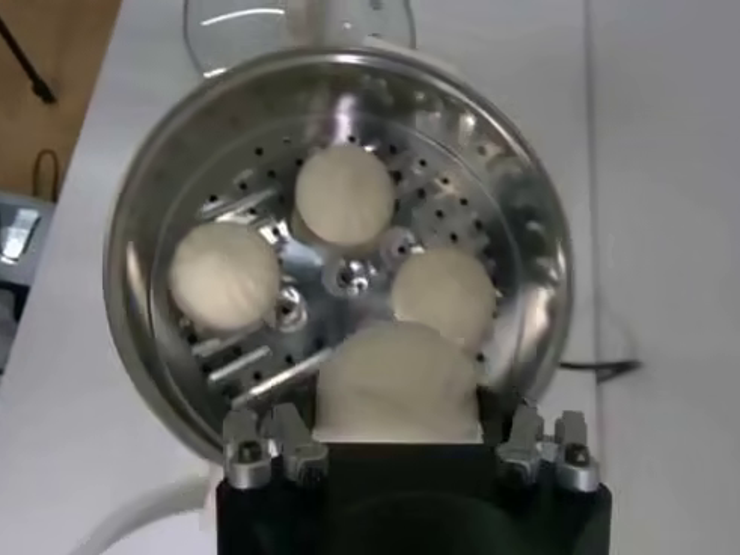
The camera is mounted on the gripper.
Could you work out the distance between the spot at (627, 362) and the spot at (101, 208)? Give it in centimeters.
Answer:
59.5
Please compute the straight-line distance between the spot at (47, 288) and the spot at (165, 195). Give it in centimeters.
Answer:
23.9
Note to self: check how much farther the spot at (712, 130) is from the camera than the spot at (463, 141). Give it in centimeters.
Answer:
25.6
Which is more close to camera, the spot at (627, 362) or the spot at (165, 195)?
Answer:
spot at (165, 195)
